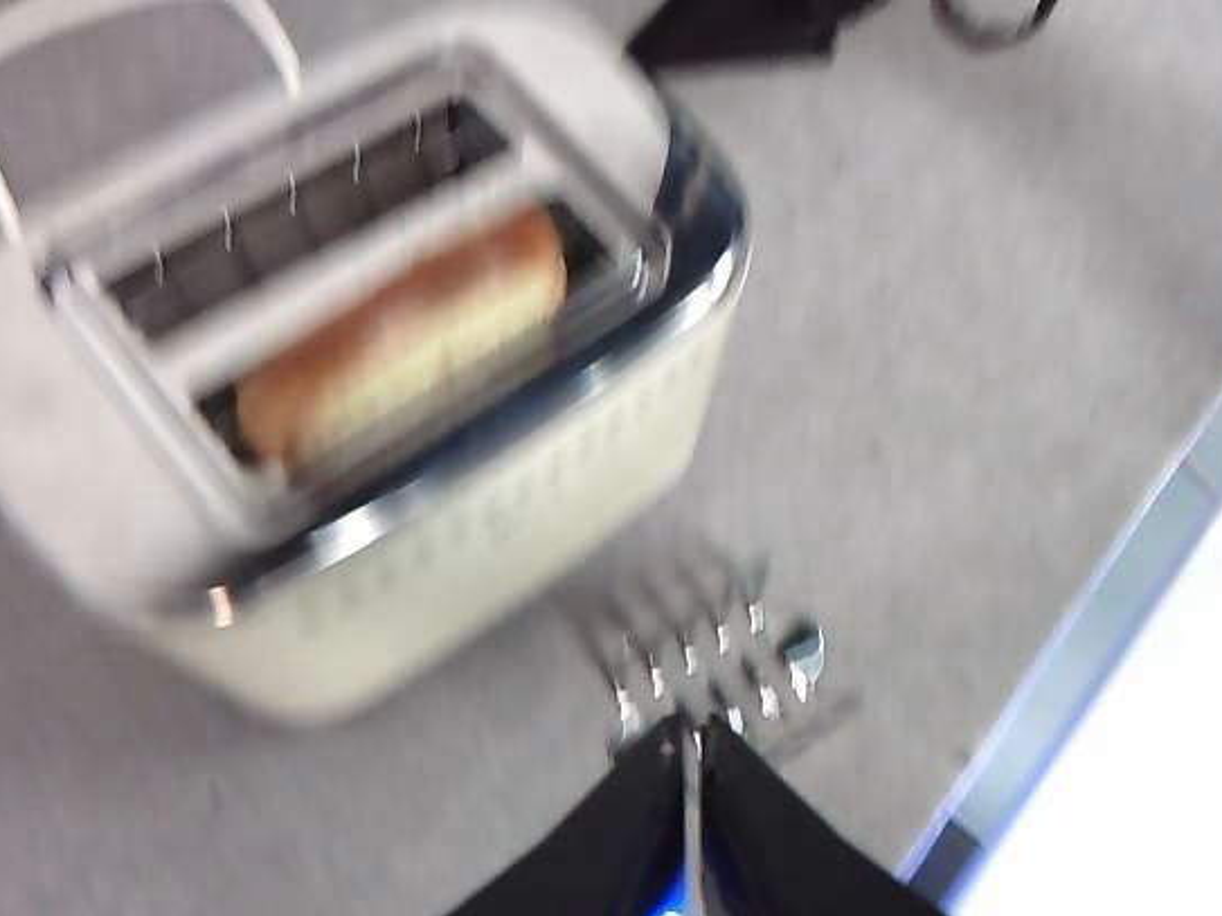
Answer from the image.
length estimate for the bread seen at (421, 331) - 11 cm
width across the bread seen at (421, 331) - 4 cm
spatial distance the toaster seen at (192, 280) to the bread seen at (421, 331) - 8 cm
